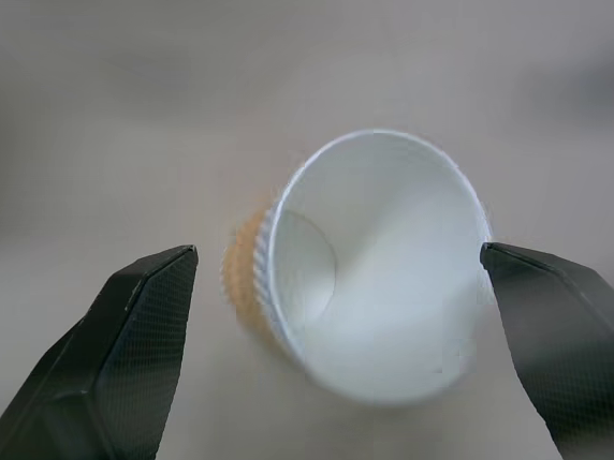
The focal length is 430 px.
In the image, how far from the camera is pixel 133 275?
0.07 meters

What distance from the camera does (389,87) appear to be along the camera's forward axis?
24.2 centimetres

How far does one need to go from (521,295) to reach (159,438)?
7.4 centimetres

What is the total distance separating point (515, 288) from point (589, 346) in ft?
0.07

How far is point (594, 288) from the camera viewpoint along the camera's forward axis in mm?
71

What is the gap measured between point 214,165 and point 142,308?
0.13 m

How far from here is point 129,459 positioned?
2.52 inches

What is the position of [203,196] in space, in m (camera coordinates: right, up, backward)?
(-0.046, 0.015, -0.186)

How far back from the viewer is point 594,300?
0.07 m

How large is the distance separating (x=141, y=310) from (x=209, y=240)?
116 millimetres

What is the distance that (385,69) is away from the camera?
0.798 ft

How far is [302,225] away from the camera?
0.19m

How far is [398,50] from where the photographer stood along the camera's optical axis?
25.0 centimetres

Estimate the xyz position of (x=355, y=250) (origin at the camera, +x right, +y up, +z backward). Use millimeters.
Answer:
(22, -9, -190)

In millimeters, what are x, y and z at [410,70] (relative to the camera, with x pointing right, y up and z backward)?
(62, 96, -252)

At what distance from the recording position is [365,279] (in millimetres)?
184

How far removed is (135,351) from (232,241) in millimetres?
123

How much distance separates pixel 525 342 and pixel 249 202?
136mm
